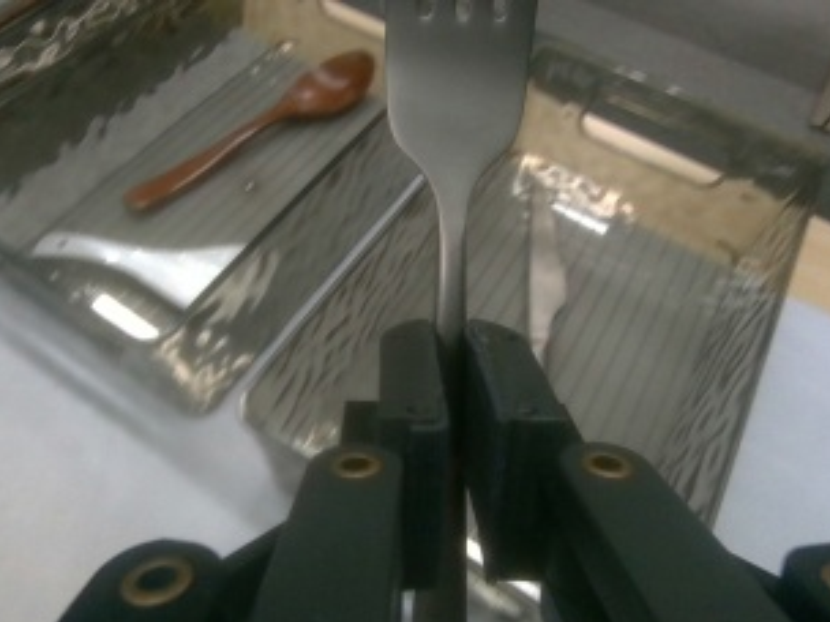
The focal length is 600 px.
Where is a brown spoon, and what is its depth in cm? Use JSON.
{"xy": [328, 88], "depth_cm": 37.4}
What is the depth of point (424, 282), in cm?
32.5
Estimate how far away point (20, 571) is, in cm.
24.3
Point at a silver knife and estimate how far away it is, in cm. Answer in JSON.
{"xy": [547, 265], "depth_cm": 33.3}
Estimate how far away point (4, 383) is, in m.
0.284
